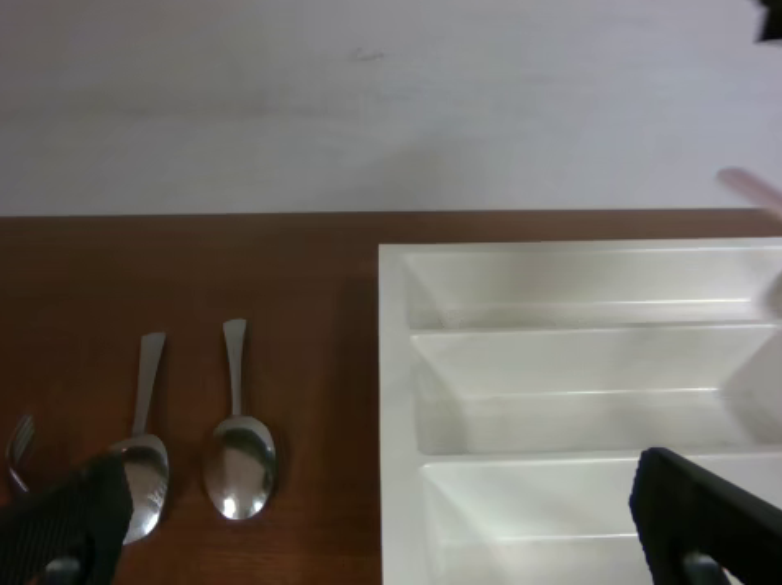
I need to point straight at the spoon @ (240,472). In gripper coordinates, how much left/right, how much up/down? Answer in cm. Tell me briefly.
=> Move 8.0 centimetres to the left and 14.6 centimetres down.
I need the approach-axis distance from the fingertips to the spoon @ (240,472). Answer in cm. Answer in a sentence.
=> The along-axis distance from the fingertips to the spoon @ (240,472) works out to 14.7 centimetres.
